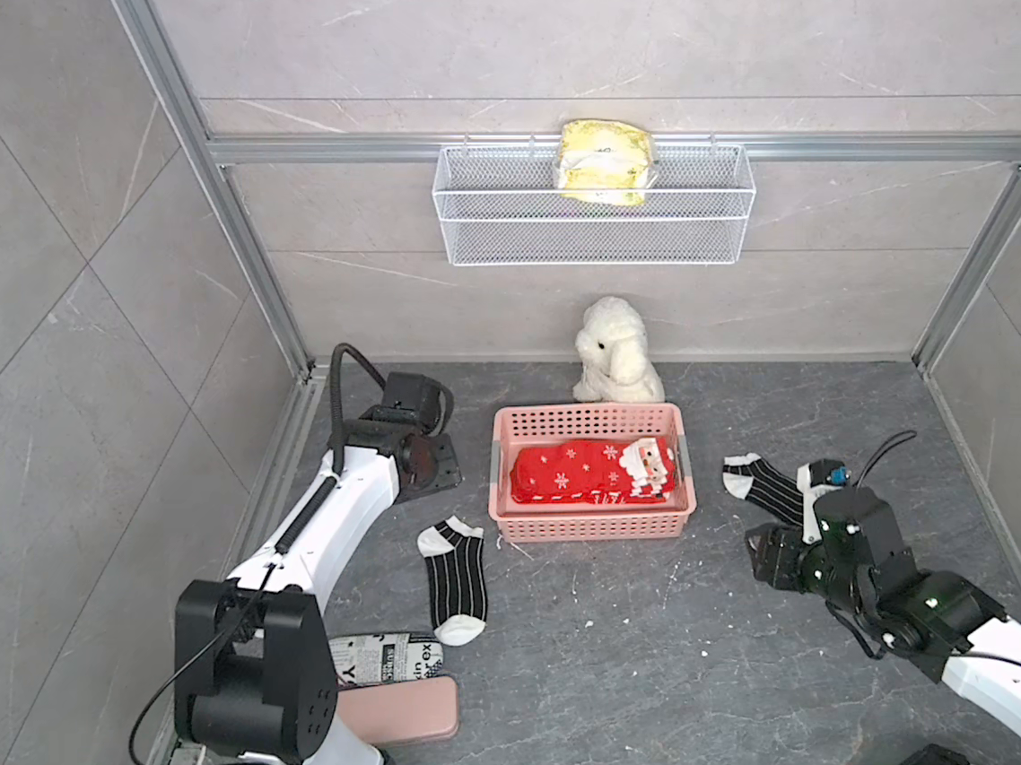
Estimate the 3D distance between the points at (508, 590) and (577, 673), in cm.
15.5
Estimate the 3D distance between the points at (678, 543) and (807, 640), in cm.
22.1
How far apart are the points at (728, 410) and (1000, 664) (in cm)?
69.4
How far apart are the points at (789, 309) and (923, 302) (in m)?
0.236
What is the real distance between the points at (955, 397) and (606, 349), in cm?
69.6
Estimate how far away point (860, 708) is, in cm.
83.8
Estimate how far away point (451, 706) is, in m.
0.817
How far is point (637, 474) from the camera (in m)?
0.997
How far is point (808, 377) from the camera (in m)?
1.210
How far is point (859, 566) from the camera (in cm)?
60.5
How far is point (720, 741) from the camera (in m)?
0.816
